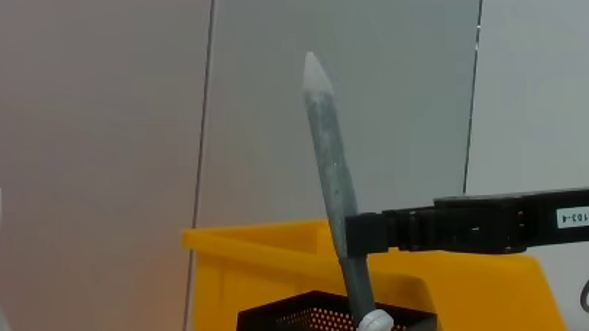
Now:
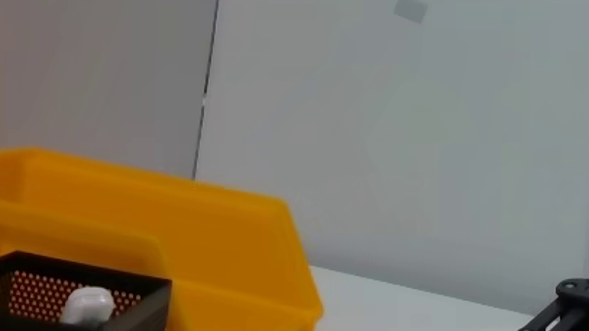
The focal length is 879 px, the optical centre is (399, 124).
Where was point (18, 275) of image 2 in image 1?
[315, 311]
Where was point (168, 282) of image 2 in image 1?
[436, 316]
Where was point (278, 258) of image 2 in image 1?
[534, 311]
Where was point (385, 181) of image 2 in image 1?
out of view
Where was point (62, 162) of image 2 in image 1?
hidden
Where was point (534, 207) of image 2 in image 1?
out of view
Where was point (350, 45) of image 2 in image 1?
out of view
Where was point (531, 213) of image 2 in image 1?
out of view
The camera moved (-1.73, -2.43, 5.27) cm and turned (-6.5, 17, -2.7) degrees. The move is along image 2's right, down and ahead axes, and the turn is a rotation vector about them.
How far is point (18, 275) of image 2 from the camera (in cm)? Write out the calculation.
Same point in image 1: (315, 311)
Lens distortion: small
Without the rotation = (315, 311) rotated by (6.5, -17, 2.7) degrees = (32, 208)
Parallax in y = 208 - 275 = -67 px
Pixels from centre = 208 - 124 = 84 px
Depth = (focal length × move down - pixels from centre × move ahead) / parallax = (879 × (-2.43) - 84 × 5.27) / (-67) = (-2135.97 - 442.68) / (-67) = -2578.65 / (-67) = 38.5 cm
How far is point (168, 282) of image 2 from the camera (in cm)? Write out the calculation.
Same point in image 1: (436, 316)
Lens distortion: small
Without the rotation = (436, 316) rotated by (6.5, -17, 2.7) degrees = (165, 213)
Parallax in y = 213 - 282 = -69 px
Pixels from centre = 213 - 124 = 89 px
Depth = (focal length × move down - pixels from centre × move ahead) / parallax = (879 × (-2.43) - 89 × 5.27) / (-69) = (-2135.97 - 469.03) / (-69) = -2605 / (-69) = 37.8 cm
